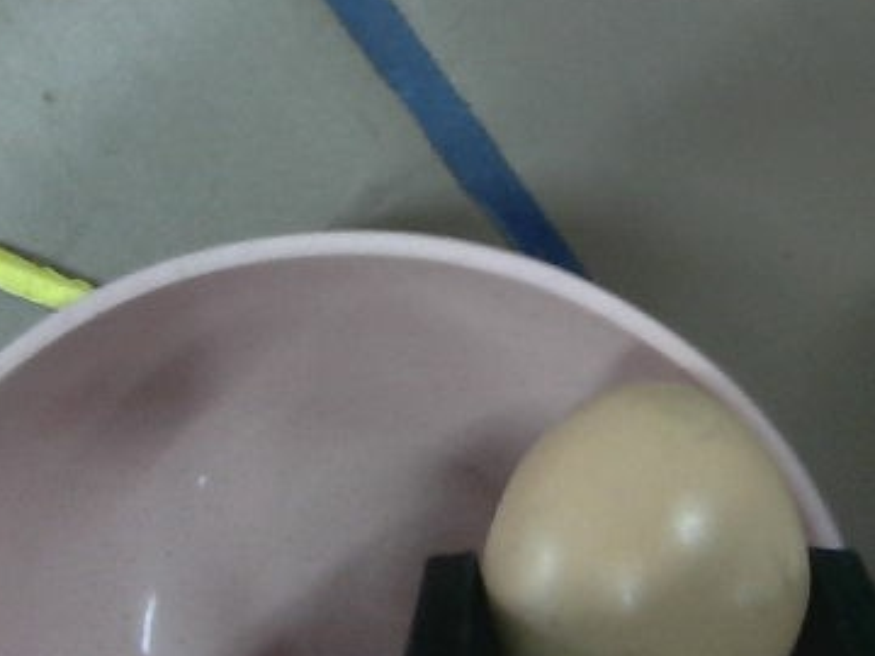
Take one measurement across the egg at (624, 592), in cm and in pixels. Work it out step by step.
True size ≈ 4.2 cm
Endpoints: (492, 602), (807, 579)
Size in pixels = √((807 − 492)² + (602 − 579)²) = 316 px
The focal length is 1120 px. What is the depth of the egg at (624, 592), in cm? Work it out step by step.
Depth = focal length × true size / size in pixels = 1120 × 4.2 / 316 = 14.9 cm
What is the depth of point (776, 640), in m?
0.147
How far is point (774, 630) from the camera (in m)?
0.147
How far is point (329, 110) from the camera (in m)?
0.226
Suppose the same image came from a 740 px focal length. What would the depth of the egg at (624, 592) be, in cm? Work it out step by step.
Depth = focal length × true size / size in pixels = 740 × 4.2 / 316 = 9.8 cm
